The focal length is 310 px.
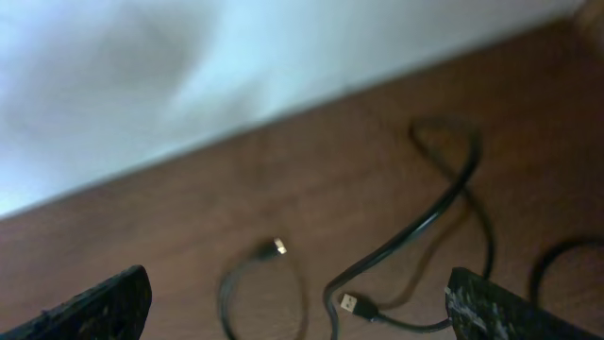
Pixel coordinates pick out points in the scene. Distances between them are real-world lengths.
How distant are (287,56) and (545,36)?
0.315 m

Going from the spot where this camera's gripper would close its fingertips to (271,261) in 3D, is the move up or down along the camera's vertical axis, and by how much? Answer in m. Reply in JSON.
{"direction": "down", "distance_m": 0.059}

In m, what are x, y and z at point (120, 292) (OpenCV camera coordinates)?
(-0.047, 0.032, 0.079)

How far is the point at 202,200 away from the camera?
0.342 meters

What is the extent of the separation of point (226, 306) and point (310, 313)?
84 millimetres

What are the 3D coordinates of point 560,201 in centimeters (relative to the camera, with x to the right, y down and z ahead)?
(25.7, 3.2, 29.9)

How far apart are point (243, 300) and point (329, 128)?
20.4 centimetres

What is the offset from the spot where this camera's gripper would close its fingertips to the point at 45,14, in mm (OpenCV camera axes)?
(-146, -124, 80)

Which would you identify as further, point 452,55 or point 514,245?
point 452,55

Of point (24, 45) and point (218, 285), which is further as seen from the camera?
point (218, 285)

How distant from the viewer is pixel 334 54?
0.295m

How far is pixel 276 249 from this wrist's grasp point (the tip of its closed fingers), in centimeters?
22.7

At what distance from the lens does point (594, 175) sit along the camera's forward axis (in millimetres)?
303

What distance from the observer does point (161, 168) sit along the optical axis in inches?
14.16

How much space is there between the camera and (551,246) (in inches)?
11.30

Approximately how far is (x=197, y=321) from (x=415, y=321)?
210mm

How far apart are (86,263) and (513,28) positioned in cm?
55.9

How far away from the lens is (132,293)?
0.278 feet

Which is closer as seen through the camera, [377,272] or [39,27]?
[39,27]

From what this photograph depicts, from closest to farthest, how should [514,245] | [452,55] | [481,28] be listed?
[514,245], [481,28], [452,55]

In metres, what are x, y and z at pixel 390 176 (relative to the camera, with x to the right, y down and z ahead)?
(0.097, 0.007, 0.326)

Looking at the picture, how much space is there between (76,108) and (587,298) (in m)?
0.469

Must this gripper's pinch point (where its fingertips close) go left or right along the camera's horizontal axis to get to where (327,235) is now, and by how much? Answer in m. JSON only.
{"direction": "right", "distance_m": 0.029}

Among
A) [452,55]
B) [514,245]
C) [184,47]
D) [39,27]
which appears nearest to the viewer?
[39,27]

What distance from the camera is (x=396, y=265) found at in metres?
0.297

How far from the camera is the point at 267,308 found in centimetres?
29.9

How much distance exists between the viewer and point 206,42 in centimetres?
23.2
